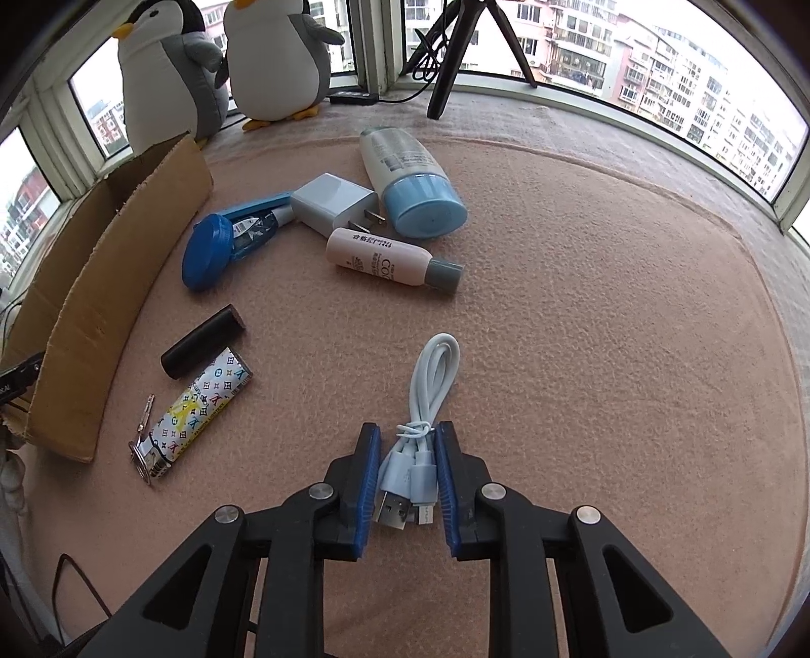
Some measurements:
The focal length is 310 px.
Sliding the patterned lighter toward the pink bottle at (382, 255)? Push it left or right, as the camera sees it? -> right
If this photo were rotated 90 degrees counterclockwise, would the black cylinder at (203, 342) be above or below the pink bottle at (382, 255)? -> below
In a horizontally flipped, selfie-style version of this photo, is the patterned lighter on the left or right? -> right
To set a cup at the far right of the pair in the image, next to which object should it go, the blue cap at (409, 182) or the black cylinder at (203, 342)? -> the blue cap
